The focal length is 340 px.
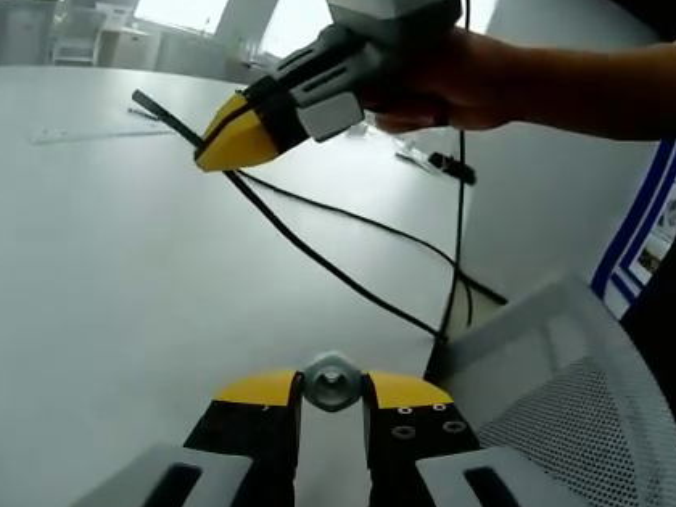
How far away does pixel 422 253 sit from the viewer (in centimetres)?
59.4

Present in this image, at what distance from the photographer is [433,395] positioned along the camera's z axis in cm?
9.4

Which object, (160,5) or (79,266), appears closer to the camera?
(79,266)

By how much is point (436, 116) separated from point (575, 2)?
2.721 metres

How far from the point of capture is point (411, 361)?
33.4 cm

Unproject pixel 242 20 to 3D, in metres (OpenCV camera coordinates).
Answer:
(-0.940, -2.256, 2.656)

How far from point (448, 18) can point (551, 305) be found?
0.275 meters

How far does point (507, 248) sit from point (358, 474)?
2.442 m

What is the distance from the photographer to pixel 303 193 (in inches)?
23.12

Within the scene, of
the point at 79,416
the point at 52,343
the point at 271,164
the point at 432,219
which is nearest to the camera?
the point at 79,416

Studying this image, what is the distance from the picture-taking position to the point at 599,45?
154.4cm

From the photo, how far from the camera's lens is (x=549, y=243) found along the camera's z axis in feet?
7.056

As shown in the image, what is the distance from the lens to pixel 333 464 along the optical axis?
205 mm

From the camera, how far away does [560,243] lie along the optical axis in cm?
210.9

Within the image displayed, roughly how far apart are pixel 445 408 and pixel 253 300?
10.02 inches

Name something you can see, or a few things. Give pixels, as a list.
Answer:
- cable gland (325, 383)

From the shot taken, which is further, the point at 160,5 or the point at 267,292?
the point at 160,5

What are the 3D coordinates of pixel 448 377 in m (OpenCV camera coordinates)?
(0.117, 0.134, 0.334)
